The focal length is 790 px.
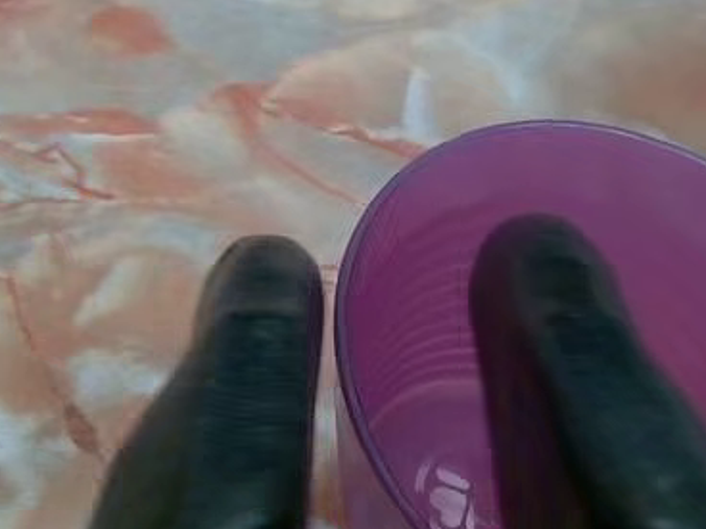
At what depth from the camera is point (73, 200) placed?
0.203 metres

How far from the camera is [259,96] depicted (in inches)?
9.09

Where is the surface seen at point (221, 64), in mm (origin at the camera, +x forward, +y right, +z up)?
(236, -41, 61)

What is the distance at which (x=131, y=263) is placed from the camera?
0.195 meters

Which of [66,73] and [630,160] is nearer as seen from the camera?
[630,160]

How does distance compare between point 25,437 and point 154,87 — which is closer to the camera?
point 25,437

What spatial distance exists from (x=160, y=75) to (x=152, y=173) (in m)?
0.038

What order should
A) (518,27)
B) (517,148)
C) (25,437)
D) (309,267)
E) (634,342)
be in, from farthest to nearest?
1. (518,27)
2. (25,437)
3. (517,148)
4. (309,267)
5. (634,342)

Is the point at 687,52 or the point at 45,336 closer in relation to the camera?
the point at 45,336

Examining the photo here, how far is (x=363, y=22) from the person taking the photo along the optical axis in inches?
10.02

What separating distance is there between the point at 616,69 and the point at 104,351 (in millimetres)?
184

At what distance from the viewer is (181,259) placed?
0.647 ft

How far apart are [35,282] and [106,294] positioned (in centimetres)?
1.7

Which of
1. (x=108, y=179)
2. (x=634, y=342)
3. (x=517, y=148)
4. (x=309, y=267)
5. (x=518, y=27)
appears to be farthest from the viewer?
(x=518, y=27)

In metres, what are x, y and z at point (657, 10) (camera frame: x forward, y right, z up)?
(0.277, 0.108, 0.091)

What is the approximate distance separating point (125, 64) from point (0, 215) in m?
0.063

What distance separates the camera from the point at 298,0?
0.256m

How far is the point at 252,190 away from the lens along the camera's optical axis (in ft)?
0.693

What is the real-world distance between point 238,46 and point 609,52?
0.123 meters

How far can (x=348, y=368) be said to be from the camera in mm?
102

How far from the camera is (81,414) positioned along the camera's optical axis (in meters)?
0.173

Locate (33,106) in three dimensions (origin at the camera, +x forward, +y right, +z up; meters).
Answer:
(0.219, -0.091, 0.045)

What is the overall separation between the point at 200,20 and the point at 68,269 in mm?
98
